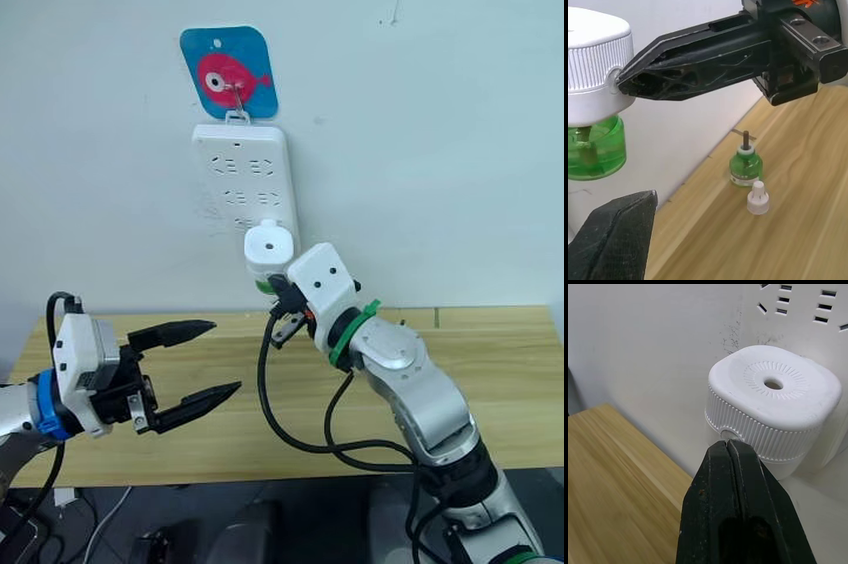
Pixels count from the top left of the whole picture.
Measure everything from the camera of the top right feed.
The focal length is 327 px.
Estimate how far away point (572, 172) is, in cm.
17.5
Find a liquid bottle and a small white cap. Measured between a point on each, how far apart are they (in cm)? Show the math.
Liquid bottle: at (746, 164), depth ≈ 41.6 cm
Small white cap: at (758, 199), depth ≈ 38.6 cm
Difference in the image plane ≈ 4.3 cm
Depth difference = 41.6 − 38.6 = 3.0 cm
Straight-line distance = √(difference in the image plane² + depth difference²) = √(4.3² + 3.0²) = 5.2 cm
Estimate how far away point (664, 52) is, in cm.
14.5
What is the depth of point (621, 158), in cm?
18.9
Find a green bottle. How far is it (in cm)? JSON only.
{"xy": [585, 145], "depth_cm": 16.8}
